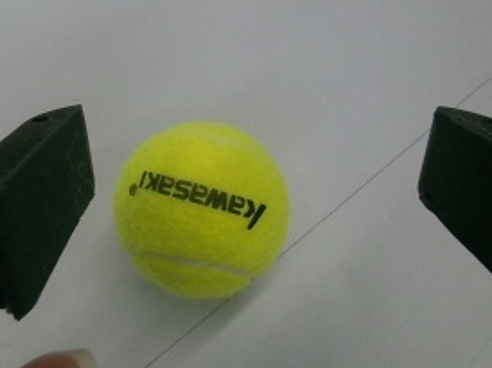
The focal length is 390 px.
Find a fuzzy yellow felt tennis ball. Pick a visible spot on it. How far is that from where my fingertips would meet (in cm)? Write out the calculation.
Where the fingertips would meet: pixel (248, 142), depth: about 10.8 cm
Fuzzy yellow felt tennis ball: pixel (202, 209), depth: about 12.1 cm
Forward = object depth - fingertip depth = 12.1 - 10.8 = 1.3 cm
Right of the fingertips: about -1.4 cm
Down from the fingertips: about 2.0 cm
Distance = sqrt(forward^2 + right^2 + down^2) = sqrt(1.3^2 + (-1.4)^2 + 2.0^2) = 2.8 cm
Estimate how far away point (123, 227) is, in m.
0.133
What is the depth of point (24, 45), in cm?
20.1
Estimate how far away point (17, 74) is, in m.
0.194
